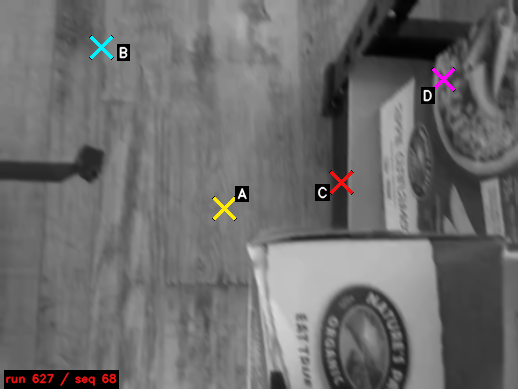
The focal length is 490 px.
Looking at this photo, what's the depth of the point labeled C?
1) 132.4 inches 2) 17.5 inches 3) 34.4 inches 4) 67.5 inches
2) 17.5 inches
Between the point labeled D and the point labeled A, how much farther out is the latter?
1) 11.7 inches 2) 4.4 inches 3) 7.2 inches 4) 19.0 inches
3) 7.2 inches
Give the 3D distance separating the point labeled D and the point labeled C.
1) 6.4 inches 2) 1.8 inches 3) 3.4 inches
1) 6.4 inches
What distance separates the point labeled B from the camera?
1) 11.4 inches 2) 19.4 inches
2) 19.4 inches
